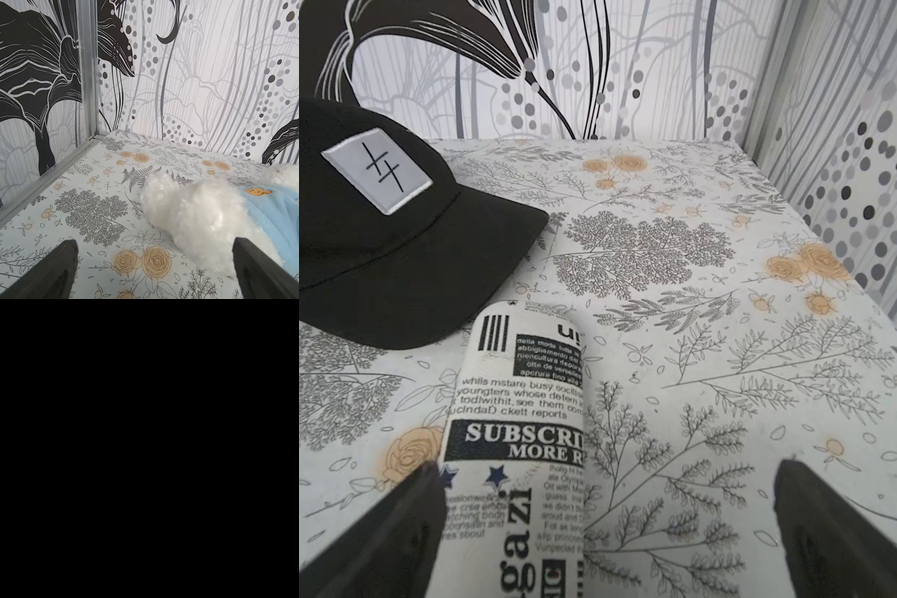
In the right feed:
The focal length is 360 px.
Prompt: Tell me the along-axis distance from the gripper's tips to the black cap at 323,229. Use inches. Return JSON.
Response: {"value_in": 5.4}

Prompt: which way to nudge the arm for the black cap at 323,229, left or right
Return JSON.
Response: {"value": "left"}

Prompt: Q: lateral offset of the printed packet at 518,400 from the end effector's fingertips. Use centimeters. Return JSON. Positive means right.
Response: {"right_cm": -4.2}

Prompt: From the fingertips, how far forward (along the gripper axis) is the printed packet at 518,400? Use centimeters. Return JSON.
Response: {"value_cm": 5.8}

